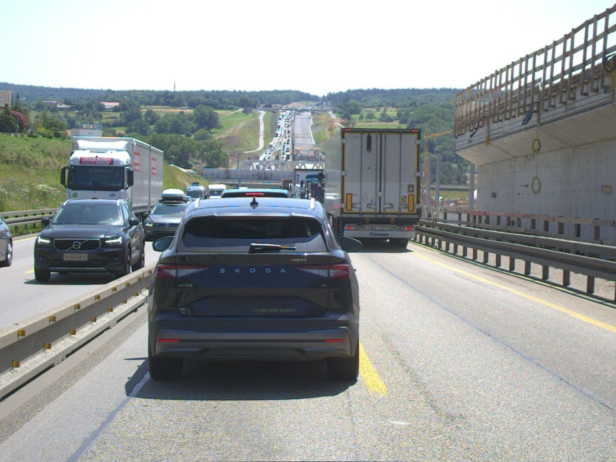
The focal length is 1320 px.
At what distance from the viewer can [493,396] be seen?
10.8 metres

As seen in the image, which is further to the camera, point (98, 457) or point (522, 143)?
point (522, 143)

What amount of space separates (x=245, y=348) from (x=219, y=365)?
335 millimetres

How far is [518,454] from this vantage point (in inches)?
324

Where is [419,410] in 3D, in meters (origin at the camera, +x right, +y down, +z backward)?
(0.85, 1.35, -9.98)

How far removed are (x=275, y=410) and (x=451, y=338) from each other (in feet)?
19.6

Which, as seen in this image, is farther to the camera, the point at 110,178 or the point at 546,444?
the point at 110,178

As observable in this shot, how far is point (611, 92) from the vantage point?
112 feet

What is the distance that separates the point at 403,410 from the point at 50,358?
365 cm

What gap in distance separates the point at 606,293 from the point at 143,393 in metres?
14.2

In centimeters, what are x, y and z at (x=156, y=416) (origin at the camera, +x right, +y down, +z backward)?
(-111, 135, -965)

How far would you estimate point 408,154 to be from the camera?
4284 centimetres

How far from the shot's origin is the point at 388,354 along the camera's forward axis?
1378 cm

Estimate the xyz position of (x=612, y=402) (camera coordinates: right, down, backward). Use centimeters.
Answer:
(241, 135, -1045)

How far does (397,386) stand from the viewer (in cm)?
1140

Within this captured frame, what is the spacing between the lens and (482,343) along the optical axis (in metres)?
15.1

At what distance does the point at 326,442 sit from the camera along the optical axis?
8.71 meters

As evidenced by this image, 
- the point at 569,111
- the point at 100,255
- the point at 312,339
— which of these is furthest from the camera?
the point at 569,111

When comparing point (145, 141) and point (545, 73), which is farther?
point (145, 141)

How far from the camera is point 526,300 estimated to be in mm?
21740

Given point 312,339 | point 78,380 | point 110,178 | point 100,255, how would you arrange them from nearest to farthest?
point 312,339 < point 78,380 < point 100,255 < point 110,178

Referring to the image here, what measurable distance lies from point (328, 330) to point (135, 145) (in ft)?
153

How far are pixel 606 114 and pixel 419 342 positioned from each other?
2179cm
